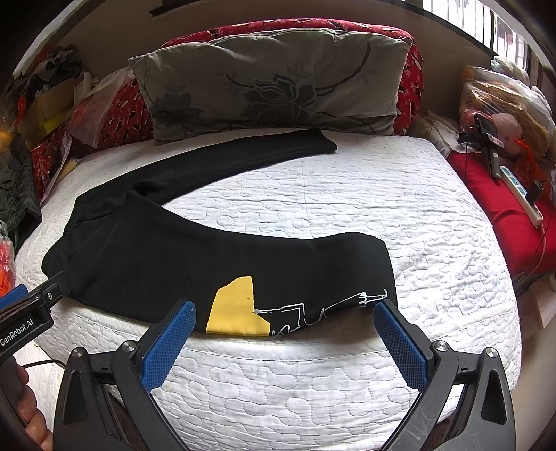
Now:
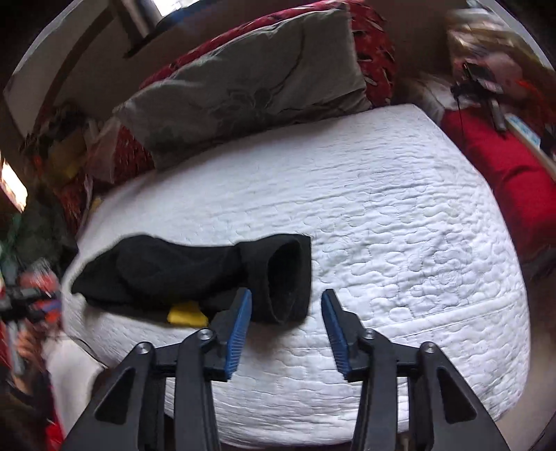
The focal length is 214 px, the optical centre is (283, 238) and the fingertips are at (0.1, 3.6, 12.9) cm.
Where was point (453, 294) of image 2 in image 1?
[482, 298]
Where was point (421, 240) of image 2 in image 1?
[459, 256]
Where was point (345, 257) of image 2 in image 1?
[411, 263]
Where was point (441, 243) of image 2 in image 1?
[471, 260]
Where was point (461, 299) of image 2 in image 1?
[487, 302]
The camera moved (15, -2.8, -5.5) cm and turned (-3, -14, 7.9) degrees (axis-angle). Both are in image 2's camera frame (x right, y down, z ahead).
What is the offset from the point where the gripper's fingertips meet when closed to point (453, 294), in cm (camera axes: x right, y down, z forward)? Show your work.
In image 1: (482, 298)
Lens distortion: too large to triangulate
Depth by eye ~ 18.1 cm
Right of the camera ~ 19.4 cm
Down from the camera ~ 6.3 cm
Offset = (right, down, depth) - fingertips = (19.4, 6.3, 18.1) - (0.1, 3.6, 12.9) = (19.3, 2.7, 5.2) cm
Would the fingertips close on that exact spot? no
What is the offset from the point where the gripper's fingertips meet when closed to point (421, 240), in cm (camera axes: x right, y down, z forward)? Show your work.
In image 1: (459, 256)
Lens distortion: too large to triangulate
Depth by eye ~ 23.0 cm
Right of the camera ~ 17.5 cm
Down from the camera ~ 0.3 cm
Offset = (right, down, depth) - fingertips = (17.5, 0.3, 23.0) - (0.1, 3.6, 12.9) = (17.4, -3.3, 10.1) cm
Would the fingertips close on that exact spot? no
